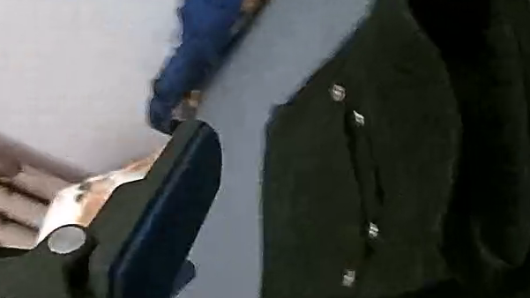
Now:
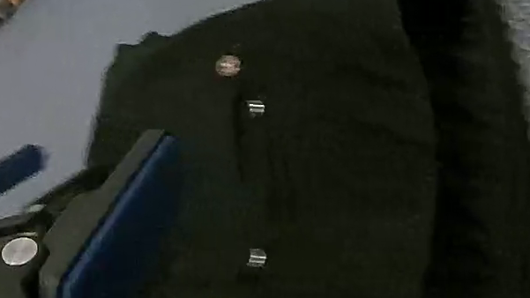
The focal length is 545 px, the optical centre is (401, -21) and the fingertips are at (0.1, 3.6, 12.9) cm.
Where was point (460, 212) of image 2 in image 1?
[497, 154]
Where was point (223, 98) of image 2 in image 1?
[338, 120]
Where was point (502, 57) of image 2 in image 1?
[521, 28]
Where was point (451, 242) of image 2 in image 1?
[489, 179]
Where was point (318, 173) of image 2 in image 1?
[398, 154]
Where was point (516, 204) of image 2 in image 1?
out of view
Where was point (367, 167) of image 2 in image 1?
[422, 139]
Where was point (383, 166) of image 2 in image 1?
[430, 135]
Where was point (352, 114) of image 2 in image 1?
[408, 103]
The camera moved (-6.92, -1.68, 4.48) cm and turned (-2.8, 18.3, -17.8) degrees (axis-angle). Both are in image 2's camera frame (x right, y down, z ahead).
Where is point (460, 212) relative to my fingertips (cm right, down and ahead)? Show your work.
Match in image 1: (497, 154)
Lens distortion: noticeable, but triangulation still works here
With the camera's turn undone = (497, 154) rotated by (2.8, -18.3, 17.8) degrees = (270, 121)
Shift in x = 270 - 460 = -190 px
Pixels from centre = 270 - 401 = -131 px
Depth = (focal length * move right - pixels from centre * move ahead) / shift = (545 * (-6.92) - (-131) * 4.48) / (-190) = (-3771.4 - (-586.88)) / (-190) = -3184.52 / (-190) = 16.8 cm
Right of the camera ~ 1.9 cm
Down from the camera ~ 7.7 cm
Offset = (right, down, depth) - fingertips = (1.9, 7.7, 16.8) - (0.1, 3.6, 12.9) = (1.8, 4.1, 3.9) cm
Is that point where the fingertips would close? no
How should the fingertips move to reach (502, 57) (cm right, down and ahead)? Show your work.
Match in image 1: (521, 28)
Lens distortion: small
With the camera's turn undone = (521, 28) rotated by (2.8, -18.3, 17.8) degrees = (331, 8)
Shift in x = 331 - 502 = -171 px
Pixels from centre = 331 - 401 = -70 px
Depth = (focal length * move right - pixels from centre * move ahead) / shift = (545 * (-6.92) - (-70) * 4.48) / (-171) = (-3771.4 - (-313.6)) / (-171) = -3457.8 / (-171) = 20.2 cm
Right of the camera = (x - centre x) * depth / focal length = (502 - 401) * 20.2 / 545 = 3.7 cm
Down from the camera = (y - centre y) * depth / focal length = (57 - (-21)) * 20.2 / 545 = 2.9 cm
Offset = (right, down, depth) - fingertips = (3.7, 2.9, 20.2) - (0.1, 3.6, 12.9) = (3.6, -0.7, 7.3) cm
Is that point where the fingertips would close? no
